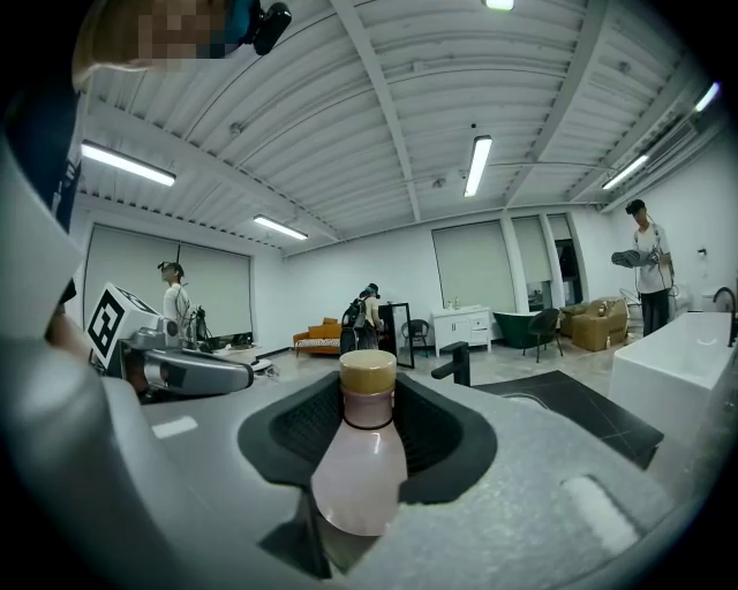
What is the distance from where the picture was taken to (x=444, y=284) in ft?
10.976

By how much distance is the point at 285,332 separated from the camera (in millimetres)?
4517

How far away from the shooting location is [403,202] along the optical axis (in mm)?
2924

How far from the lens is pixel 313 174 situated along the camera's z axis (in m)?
2.013

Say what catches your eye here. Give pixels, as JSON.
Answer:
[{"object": "pale pink bottle", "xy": [359, 468]}]

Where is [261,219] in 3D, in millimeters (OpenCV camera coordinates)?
(-1610, -1033, 2258)

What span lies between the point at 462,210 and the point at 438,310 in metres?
2.040

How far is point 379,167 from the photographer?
202.6 cm

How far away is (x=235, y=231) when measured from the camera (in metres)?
3.085

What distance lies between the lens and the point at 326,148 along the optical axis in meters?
1.610

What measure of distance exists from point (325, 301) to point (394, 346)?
2167 millimetres

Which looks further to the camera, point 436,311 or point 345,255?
point 345,255

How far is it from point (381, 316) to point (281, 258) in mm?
3394

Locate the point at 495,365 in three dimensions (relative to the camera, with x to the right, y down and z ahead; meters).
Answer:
(1.747, 1.072, 2.003)

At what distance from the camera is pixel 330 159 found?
179.8 cm

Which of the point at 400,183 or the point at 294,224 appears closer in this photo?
the point at 400,183

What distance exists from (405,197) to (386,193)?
0.367 metres

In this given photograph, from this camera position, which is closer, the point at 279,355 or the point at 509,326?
the point at 509,326
